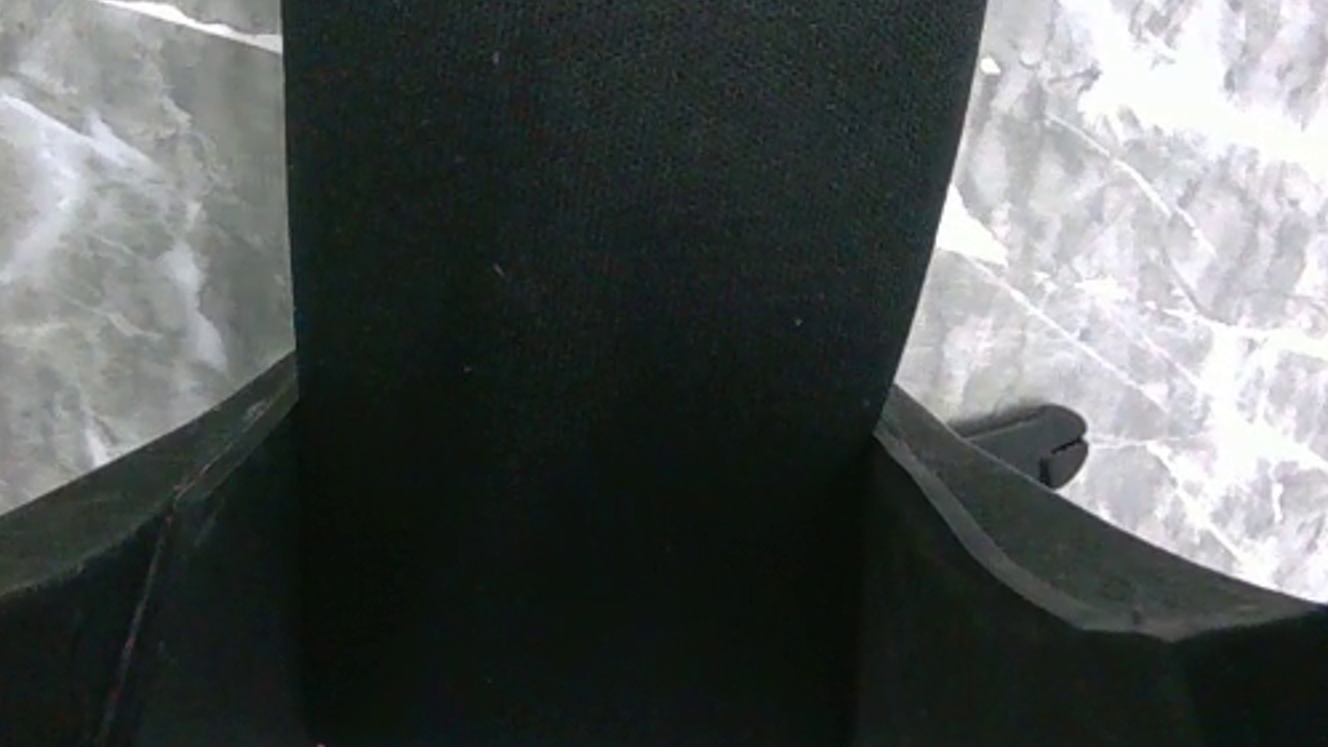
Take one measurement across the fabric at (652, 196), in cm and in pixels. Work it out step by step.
Real size: about 6.1 cm
Edge pixels: (292, 196), (942, 196)
Size in the image = 942 - 292 = 650 px
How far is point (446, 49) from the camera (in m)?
0.102
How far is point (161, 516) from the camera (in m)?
0.090
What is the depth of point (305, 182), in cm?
10.7
